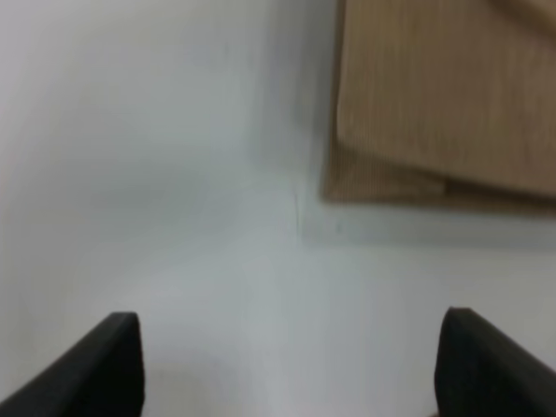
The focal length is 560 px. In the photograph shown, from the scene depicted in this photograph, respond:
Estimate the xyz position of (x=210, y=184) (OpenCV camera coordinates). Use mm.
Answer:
(-39, -14, 330)

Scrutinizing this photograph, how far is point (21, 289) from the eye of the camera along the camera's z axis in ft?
0.967

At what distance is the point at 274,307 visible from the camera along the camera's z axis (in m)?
0.295

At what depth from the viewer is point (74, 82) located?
363 mm

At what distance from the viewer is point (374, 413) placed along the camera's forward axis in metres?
0.271

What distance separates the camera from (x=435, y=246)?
1.037 ft

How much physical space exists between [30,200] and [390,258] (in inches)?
8.01

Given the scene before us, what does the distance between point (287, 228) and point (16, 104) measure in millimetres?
186

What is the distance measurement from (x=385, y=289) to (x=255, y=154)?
0.111 meters

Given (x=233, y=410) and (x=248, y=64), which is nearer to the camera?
(x=233, y=410)

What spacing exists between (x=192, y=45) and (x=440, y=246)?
20.7 centimetres

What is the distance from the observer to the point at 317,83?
0.370 meters

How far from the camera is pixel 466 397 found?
0.108 metres

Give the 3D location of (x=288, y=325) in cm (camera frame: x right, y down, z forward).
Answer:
(0.5, 6.0, 29.1)

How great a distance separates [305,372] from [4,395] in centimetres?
14.3

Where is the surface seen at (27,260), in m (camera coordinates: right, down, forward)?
(-0.133, 0.028, 0.303)

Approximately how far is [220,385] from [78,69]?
0.222 metres

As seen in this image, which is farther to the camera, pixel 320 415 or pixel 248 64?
pixel 248 64

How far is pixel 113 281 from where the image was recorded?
299 millimetres

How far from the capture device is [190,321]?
290 millimetres

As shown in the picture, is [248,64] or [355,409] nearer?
[355,409]
